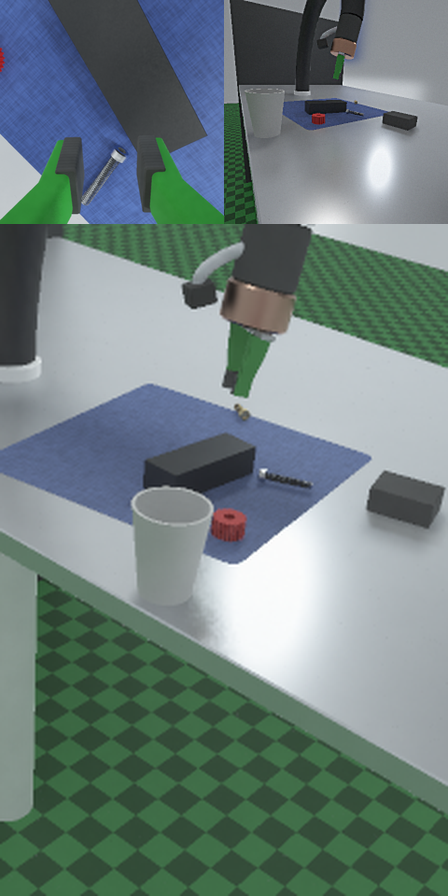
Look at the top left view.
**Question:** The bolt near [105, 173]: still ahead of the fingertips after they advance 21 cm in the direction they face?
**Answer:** No

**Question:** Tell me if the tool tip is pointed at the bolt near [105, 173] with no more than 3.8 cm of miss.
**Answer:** No

